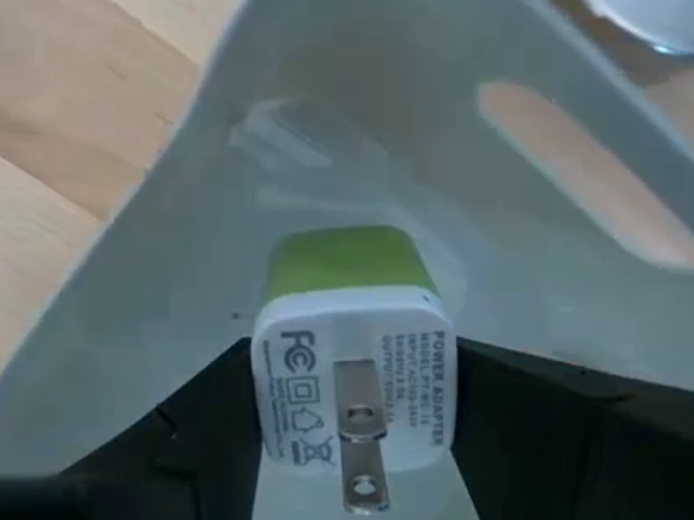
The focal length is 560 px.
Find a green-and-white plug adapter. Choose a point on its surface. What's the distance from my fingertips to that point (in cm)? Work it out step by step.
Where the fingertips would meet: at (357, 363), depth ≈ 10.9 cm
Green-and-white plug adapter: at (352, 332), depth ≈ 8.8 cm
Ahead = object depth - fingertip depth = 8.8 - 10.9 = -2.1 cm
Right of the fingertips ≈ -0.3 cm
Down from the fingertips ≈ -0.8 cm
Distance = √(ahead² + right² + down²) = √((-2.1)² + (-0.3)² + (-0.8)²) = 2.3 cm
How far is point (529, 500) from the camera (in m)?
0.072
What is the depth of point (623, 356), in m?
0.168
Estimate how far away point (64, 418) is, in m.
0.141
